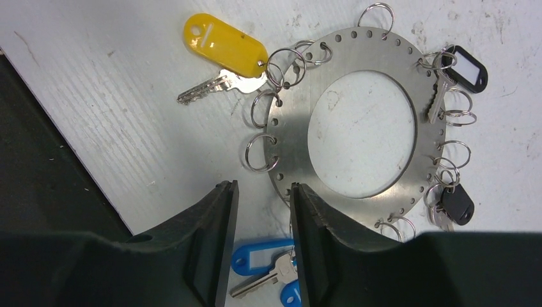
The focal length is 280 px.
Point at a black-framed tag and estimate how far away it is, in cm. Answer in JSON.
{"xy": [467, 73], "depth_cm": 20.4}
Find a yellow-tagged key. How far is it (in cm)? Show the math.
Pixel: (213, 38)
Edge pixels: (185, 24), (265, 67)
Span in the image = sqrt((265 - 185)^2 + (67 - 24)^2) = 91 px
Real span: about 4.8 cm
Distance = focal length * real span / span in the image = 280 * 4.8 / 91 = 14.8 cm
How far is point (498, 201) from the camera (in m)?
0.235
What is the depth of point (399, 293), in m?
0.042
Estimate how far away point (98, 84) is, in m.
0.143
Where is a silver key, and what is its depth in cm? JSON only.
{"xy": [228, 81], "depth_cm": 15.9}
